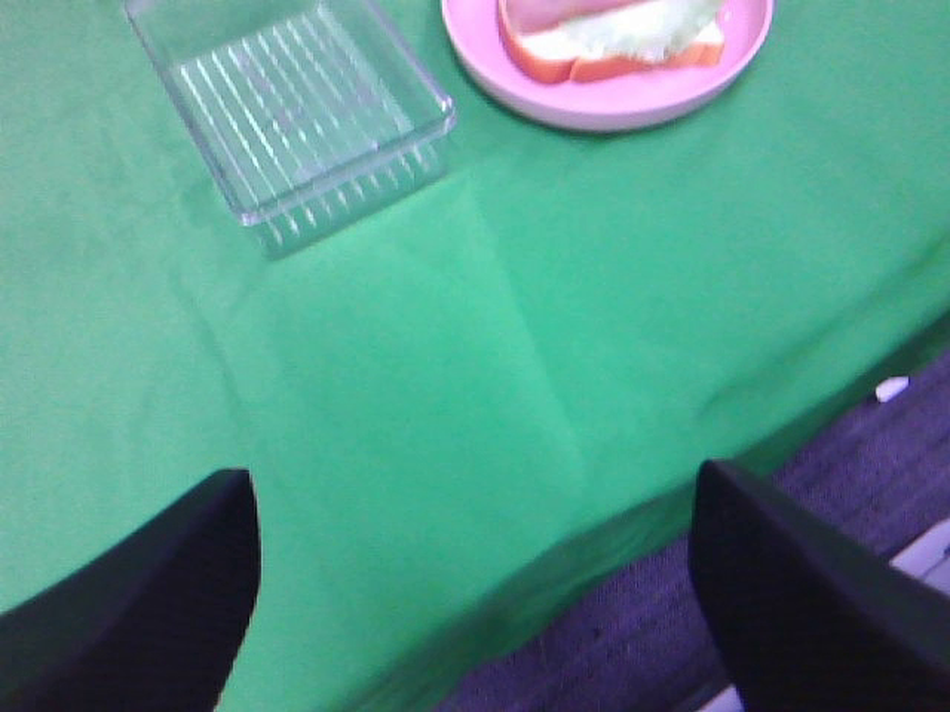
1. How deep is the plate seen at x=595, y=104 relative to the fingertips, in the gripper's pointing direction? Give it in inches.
14.9 inches
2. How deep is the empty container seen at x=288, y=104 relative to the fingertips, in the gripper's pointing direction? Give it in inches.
15.6 inches
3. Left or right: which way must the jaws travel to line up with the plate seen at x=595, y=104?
Right
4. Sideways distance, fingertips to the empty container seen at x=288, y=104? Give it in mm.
113 millimeters left
